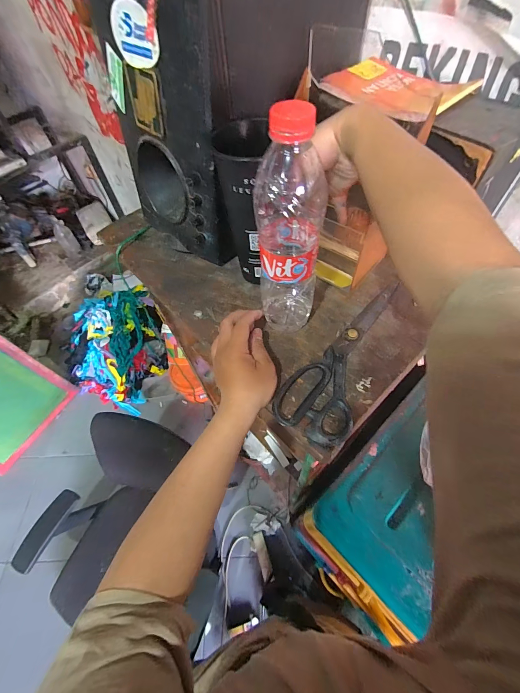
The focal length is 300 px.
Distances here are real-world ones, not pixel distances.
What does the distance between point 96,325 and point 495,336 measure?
1673mm

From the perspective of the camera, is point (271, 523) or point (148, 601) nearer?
point (148, 601)

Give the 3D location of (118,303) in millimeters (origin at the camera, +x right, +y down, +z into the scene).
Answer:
(-721, -221, 1504)

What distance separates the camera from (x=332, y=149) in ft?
0.977

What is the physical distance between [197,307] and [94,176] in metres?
1.833

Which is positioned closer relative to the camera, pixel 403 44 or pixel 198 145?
pixel 198 145

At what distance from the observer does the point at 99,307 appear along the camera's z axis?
5.012 feet

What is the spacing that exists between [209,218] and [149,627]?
1.357 ft

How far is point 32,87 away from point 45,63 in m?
0.388

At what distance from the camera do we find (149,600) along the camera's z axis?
0.753 feet

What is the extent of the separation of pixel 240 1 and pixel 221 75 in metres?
0.055

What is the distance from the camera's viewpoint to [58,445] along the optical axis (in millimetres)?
1483

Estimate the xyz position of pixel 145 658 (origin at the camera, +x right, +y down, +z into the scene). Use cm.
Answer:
(-7.7, 21.1, 19.9)

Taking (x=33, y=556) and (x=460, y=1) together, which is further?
(x=33, y=556)

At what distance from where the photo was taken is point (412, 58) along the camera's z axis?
15.46 inches

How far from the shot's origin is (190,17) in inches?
10.04

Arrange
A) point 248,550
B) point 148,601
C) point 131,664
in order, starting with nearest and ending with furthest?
point 131,664 < point 148,601 < point 248,550

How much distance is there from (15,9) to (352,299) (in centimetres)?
188.3

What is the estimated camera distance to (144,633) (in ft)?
0.693

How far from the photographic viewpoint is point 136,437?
0.984 metres

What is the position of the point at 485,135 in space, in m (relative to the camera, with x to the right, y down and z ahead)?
(0.225, -0.210, 0.296)

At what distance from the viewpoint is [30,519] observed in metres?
1.228

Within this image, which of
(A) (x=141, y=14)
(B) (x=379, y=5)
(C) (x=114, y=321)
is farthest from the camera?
(C) (x=114, y=321)
